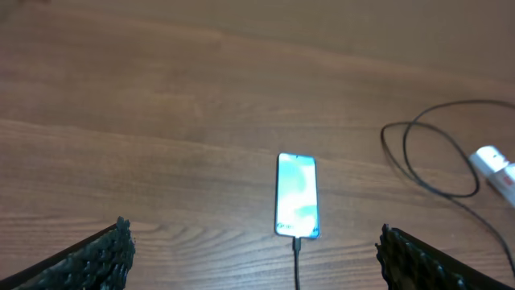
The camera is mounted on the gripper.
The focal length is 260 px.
Operator: I need the approach-axis distance from the fingertips to the phone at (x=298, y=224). No need to be exact.
Robot: 267 mm
Operator: Should the end effector go left or right so it's aligned with the phone?
Robot: Right
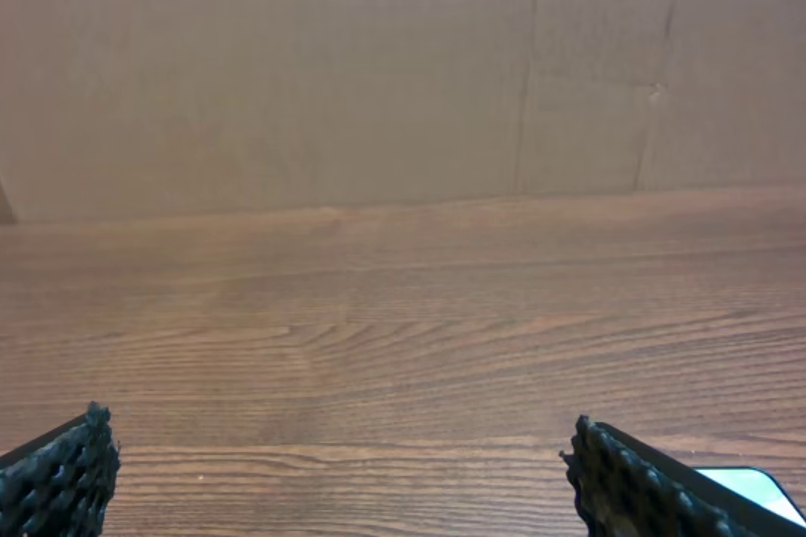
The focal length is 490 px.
Operator: I need the approach-axis distance from the fingertips to the phone. No need to be exact.
Robot: 68 mm
Operator: Should the end effector go left or right so it's aligned with the phone?
Robot: Right
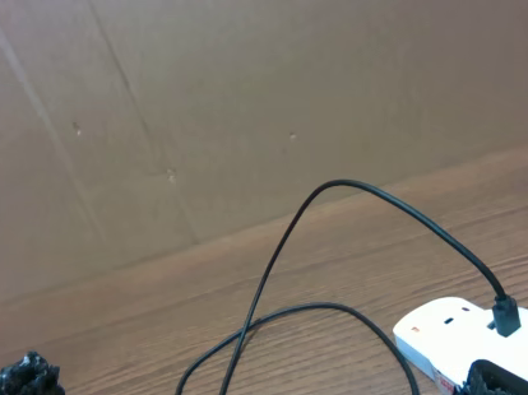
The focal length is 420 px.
Operator: I need the approach-axis distance from the fingertips to the white power strip at (x=445, y=335). No need to be exact.
Robot: 159 mm
Operator: Should the end effector go left or right so it's aligned with the white power strip at (x=445, y=335)?
Robot: Right
